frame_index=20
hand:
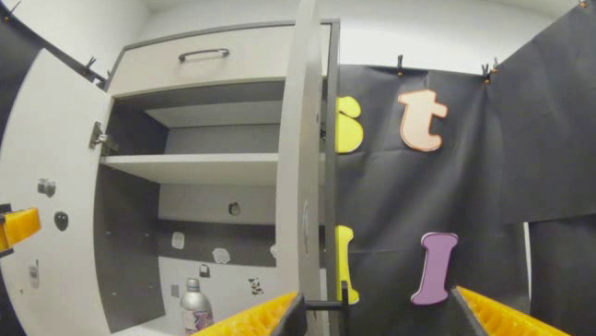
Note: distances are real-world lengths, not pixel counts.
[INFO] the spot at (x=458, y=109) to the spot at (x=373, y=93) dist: 35.5 centimeters
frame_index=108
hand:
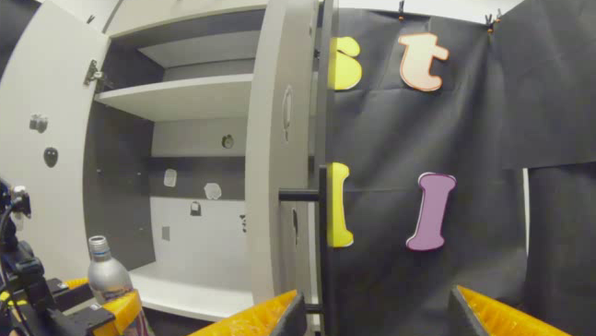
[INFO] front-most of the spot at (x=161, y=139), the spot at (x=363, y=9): The spot at (x=161, y=139)
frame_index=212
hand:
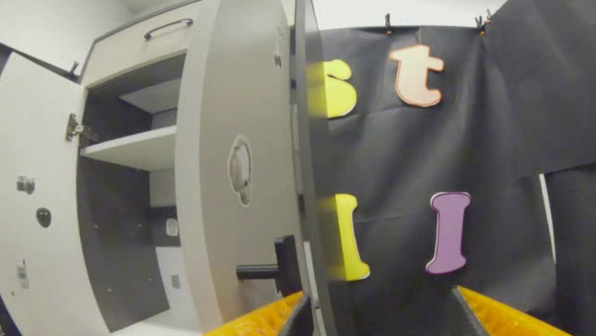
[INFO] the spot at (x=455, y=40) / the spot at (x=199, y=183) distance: 122.4 centimeters
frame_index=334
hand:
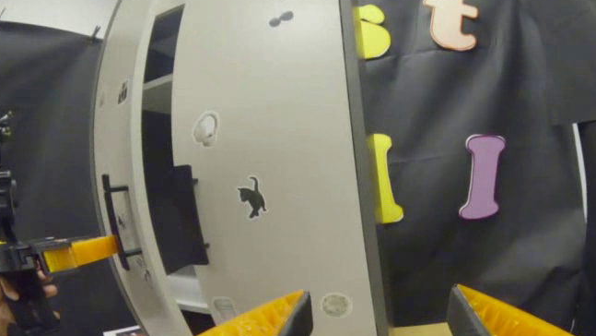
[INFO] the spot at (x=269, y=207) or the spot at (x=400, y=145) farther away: The spot at (x=400, y=145)
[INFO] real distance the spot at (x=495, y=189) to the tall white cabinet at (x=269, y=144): 75.1 centimeters
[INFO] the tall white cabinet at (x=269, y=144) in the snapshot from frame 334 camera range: 38.7 centimeters
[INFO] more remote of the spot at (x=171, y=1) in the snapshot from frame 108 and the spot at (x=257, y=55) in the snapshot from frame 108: The spot at (x=171, y=1) in the snapshot from frame 108
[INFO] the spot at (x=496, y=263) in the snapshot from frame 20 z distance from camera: 80.6 centimeters
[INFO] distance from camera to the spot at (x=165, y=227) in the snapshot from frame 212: 69.6 centimeters
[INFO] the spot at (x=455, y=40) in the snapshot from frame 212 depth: 97.3 centimeters
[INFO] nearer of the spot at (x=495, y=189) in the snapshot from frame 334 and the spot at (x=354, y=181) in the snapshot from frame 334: The spot at (x=354, y=181) in the snapshot from frame 334
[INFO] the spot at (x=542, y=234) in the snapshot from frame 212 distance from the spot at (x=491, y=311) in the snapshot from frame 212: 94.2 centimeters
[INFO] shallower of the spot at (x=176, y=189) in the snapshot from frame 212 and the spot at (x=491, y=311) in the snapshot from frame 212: The spot at (x=491, y=311) in the snapshot from frame 212
